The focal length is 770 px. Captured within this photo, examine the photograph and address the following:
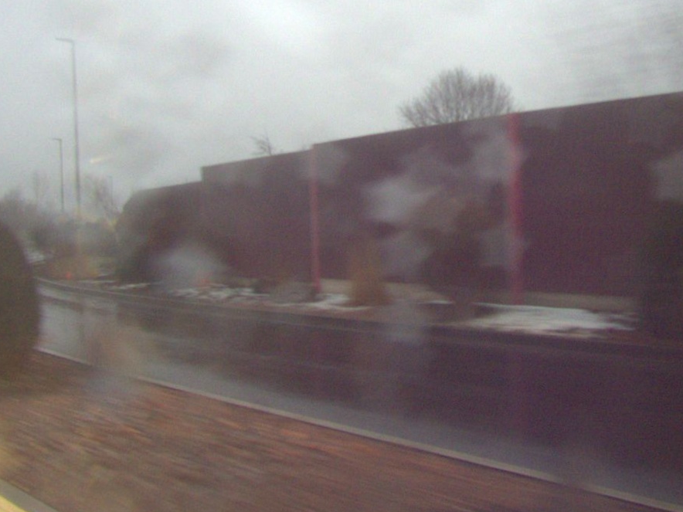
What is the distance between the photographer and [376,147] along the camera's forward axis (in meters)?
15.8

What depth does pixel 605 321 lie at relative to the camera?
33.3 feet

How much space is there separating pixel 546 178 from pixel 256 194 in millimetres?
9417

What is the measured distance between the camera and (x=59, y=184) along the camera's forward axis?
5594 centimetres

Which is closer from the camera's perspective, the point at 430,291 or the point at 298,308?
the point at 430,291

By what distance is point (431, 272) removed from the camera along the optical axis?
12.5 m

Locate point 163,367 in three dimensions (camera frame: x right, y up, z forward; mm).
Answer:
(-4445, -2737, 20566)

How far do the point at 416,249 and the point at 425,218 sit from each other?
0.54 metres

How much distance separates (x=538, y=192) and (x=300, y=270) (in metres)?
7.33

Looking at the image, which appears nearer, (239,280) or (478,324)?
(478,324)

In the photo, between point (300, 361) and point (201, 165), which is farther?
point (201, 165)

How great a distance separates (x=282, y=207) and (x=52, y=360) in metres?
9.80

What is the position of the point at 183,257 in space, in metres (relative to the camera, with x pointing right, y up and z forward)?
(-3.96, -0.01, 20.52)

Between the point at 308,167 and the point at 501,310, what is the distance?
694 centimetres

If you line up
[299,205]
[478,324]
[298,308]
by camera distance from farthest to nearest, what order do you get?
1. [299,205]
2. [298,308]
3. [478,324]

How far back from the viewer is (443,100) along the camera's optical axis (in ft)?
198

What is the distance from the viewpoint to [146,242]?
23.5 metres

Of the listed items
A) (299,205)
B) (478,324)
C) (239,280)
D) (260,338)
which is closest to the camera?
(478,324)

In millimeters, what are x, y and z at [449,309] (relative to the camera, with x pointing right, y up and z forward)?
(1876, -894, 13297)

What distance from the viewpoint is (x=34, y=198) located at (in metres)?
55.6

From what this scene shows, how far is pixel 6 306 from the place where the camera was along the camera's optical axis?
7.96m

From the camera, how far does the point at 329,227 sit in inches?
681

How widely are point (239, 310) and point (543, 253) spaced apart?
20.0ft
